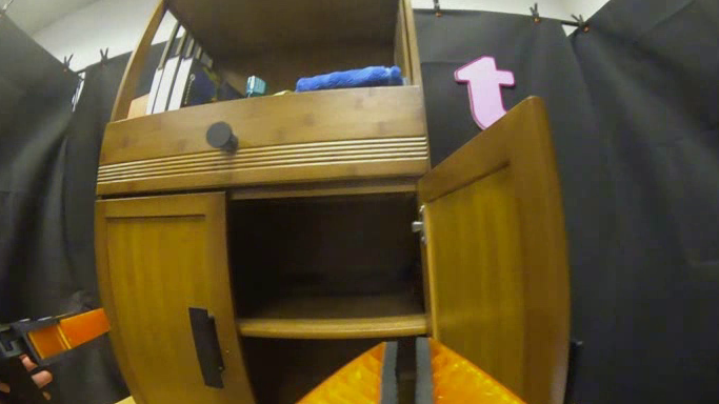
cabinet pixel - x=265, y=158
